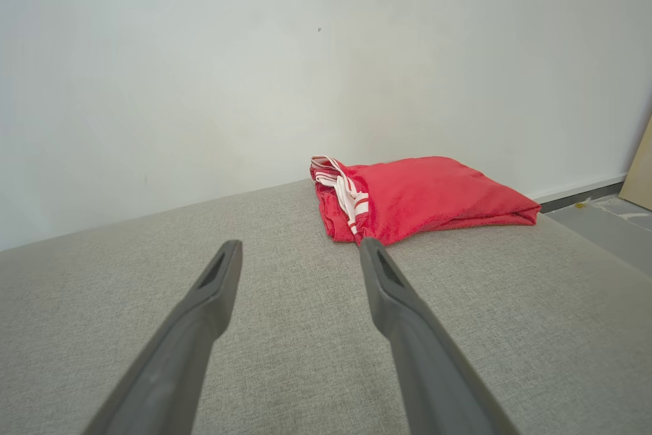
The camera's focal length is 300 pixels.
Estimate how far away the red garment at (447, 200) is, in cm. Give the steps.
True size ≈ 21.6 cm
Opposite edges: (319, 200), (533, 201)
Size in the image = sqrt((533 - 319)^2 + (201 - 200)^2) = 214 px
Distance from the camera = focal length * true size / size in the image = 300 * 21.6 / 214 = 30.3 cm
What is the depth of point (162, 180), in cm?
57.6
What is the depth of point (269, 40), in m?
0.500
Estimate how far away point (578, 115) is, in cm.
70.3
